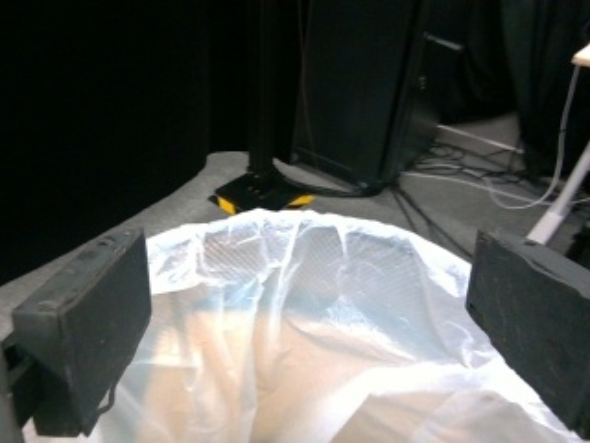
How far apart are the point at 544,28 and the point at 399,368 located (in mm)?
2037

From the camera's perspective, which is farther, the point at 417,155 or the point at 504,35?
the point at 417,155

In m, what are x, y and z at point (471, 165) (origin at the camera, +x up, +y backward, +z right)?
(0.301, -2.196, 0.938)

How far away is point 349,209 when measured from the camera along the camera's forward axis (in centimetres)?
181.5

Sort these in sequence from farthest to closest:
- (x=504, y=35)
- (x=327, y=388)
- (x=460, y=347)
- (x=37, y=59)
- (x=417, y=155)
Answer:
(x=417, y=155), (x=504, y=35), (x=37, y=59), (x=327, y=388), (x=460, y=347)

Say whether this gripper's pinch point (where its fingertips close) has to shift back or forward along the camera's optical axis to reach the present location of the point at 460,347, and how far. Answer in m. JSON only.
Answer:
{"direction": "forward", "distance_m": 0.091}

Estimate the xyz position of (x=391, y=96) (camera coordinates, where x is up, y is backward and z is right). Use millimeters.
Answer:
(480, -1568, 371)

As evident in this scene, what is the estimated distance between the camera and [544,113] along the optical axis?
189.4 centimetres

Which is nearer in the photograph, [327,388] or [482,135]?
[327,388]

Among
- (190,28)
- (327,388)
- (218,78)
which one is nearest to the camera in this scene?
(327,388)

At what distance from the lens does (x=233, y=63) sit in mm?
1480

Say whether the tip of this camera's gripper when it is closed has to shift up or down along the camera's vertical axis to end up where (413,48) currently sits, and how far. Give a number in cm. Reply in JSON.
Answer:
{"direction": "up", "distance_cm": 62.9}

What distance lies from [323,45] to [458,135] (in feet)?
3.689

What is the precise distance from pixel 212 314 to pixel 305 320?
0.205 feet

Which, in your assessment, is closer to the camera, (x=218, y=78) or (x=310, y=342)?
(x=310, y=342)

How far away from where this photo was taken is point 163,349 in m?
0.219

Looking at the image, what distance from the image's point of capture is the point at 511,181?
6.868 feet

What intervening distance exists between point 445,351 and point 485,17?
209.3 cm

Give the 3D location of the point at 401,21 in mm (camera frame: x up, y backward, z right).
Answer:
(694, -1407, 365)

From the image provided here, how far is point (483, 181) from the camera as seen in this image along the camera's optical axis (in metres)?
2.081

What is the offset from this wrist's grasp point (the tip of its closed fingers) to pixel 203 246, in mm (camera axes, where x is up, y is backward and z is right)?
(-5, -109, -53)

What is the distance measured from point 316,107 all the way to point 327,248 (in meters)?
1.568

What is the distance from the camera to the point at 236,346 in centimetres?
24.8

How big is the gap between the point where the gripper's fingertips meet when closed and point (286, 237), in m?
0.122

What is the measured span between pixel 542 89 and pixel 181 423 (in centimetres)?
212.6

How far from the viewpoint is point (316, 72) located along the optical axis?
1.631 meters

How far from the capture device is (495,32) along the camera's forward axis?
1.891m
